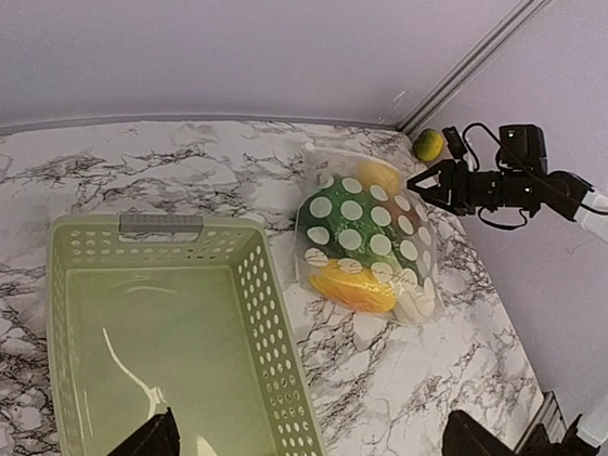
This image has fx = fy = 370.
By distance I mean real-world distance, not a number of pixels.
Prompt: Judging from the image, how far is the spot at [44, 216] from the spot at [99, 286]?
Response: 10.6 centimeters

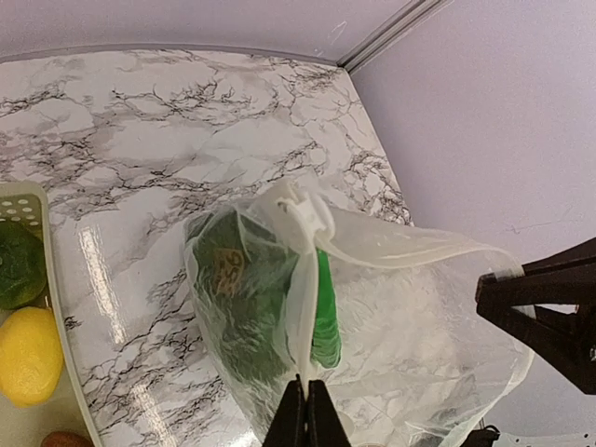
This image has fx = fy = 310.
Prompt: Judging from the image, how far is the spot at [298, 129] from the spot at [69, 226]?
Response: 34.4 centimeters

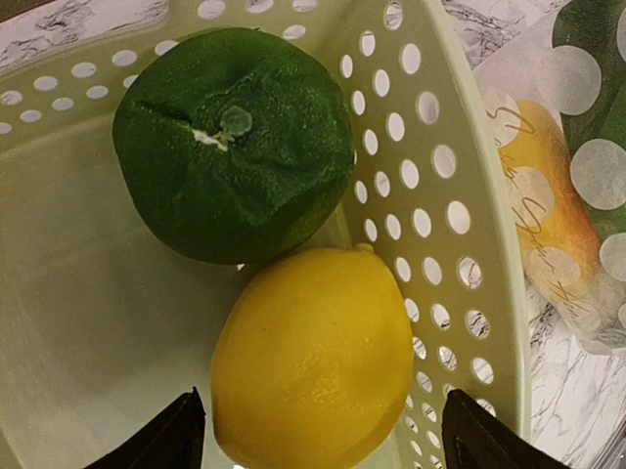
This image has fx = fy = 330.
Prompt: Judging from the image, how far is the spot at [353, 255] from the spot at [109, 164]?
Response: 10.2 centimeters

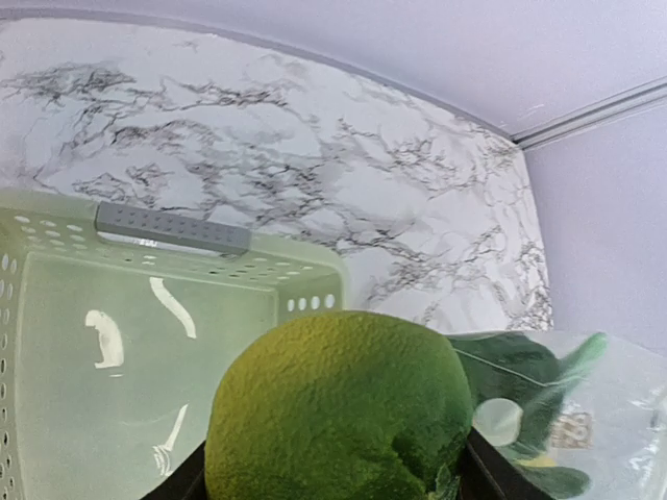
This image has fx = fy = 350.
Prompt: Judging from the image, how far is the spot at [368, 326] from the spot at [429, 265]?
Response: 32.4 centimeters

